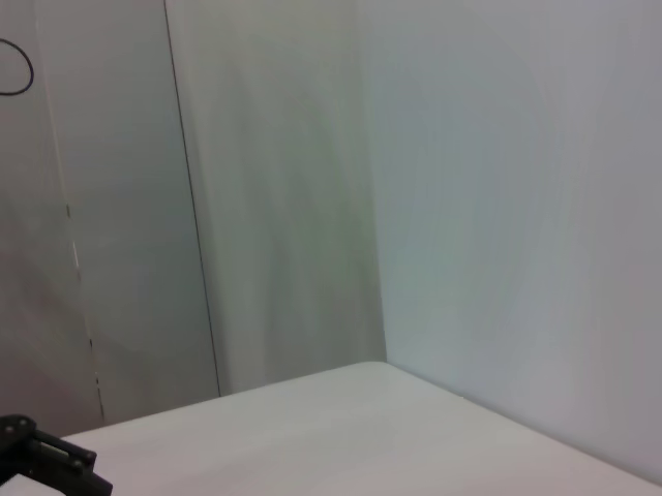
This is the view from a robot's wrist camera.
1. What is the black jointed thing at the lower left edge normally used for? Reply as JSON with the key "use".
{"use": "gripping and holding objects"}
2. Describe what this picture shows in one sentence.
An empty white surface with a rounded corner stands beside pale grey and white panels, with part of a black gripper at the lower left and a thin dark loop at the upper left.
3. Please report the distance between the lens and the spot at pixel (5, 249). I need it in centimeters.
170
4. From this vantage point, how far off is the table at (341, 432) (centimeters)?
66
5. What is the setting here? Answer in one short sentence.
It is a bare white tabletop with plain pale panels or walls around it.
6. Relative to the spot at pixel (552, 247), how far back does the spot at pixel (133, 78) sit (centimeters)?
123
